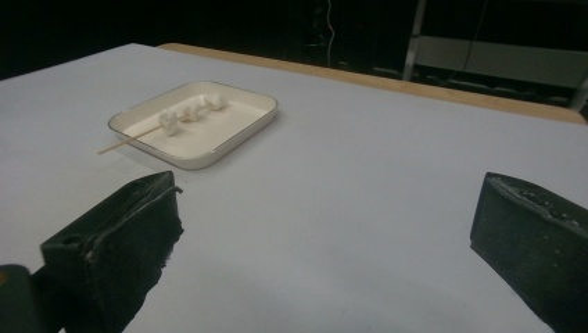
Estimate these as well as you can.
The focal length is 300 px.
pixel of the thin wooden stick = 122,143
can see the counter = 1
